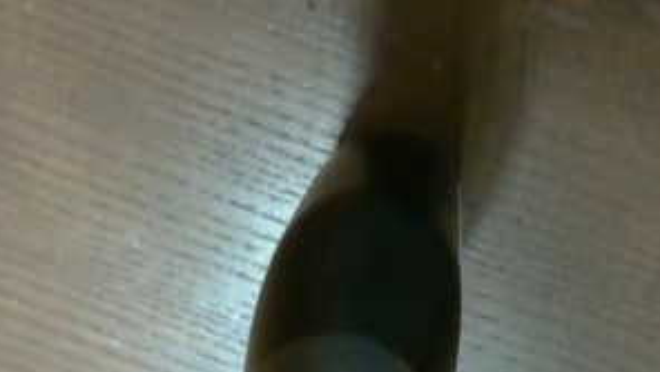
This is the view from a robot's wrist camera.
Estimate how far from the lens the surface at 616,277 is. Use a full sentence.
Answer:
The surface at 616,277 has a depth from the camera of 174 millimeters.
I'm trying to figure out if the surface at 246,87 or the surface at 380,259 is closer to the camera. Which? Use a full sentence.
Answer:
Between the surface at 246,87 and the surface at 380,259, the lens is nearest to the surface at 380,259.
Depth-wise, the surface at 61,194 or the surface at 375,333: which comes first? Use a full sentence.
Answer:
Weighing the surface at 61,194 against the surface at 375,333 for camera distance, the nearer is the surface at 375,333.
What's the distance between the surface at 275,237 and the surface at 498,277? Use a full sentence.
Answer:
Taking depth into account, the surface at 275,237 and the surface at 498,277 are 57 millimeters apart.
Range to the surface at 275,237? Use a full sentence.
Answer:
Looking through the camera, the surface at 275,237 is about 185 millimeters away.
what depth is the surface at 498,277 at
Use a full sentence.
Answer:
The camera is separated from the surface at 498,277 by 179 millimeters.
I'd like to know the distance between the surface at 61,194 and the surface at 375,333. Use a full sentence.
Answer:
The real-world distance between the surface at 61,194 and the surface at 375,333 is approximately 118 millimeters.
